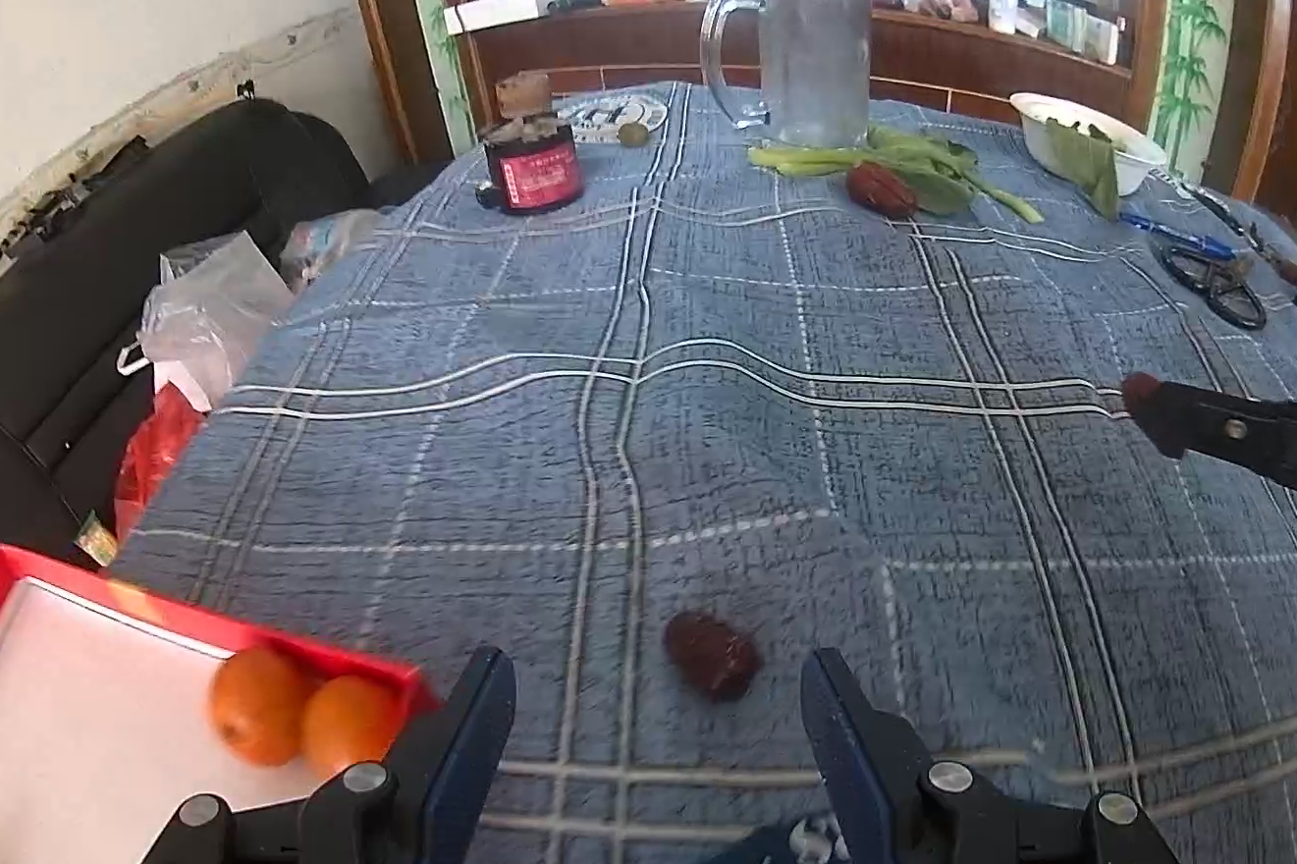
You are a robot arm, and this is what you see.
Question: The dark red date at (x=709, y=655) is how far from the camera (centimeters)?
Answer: The depth is 14.9 cm.

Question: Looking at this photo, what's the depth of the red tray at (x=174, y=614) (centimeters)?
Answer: Its depth is about 14.6 cm.

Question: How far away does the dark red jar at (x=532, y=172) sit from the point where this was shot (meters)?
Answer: The dark red jar at (x=532, y=172) sits about 0.333 m away.

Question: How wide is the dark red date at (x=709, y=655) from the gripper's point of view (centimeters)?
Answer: About 2.7 cm, judging by the image.

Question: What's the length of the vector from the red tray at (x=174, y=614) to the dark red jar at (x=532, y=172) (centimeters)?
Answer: Close to 31.5 cm.

